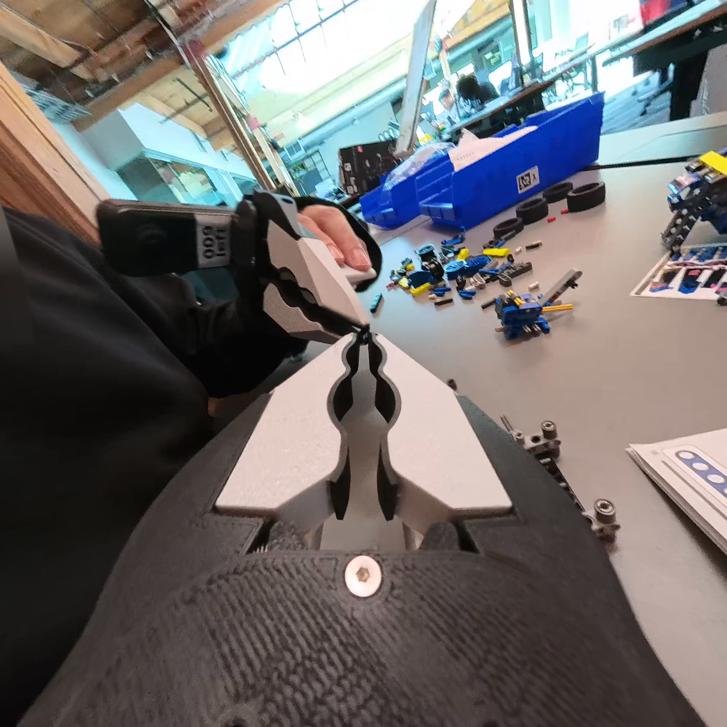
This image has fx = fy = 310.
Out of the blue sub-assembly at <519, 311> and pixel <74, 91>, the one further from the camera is pixel <74, 91>.
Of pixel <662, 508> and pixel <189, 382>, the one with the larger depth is pixel <189, 382>.
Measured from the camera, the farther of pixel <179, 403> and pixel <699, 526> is pixel <179, 403>.
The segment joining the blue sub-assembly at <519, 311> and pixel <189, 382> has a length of 0.337 m.
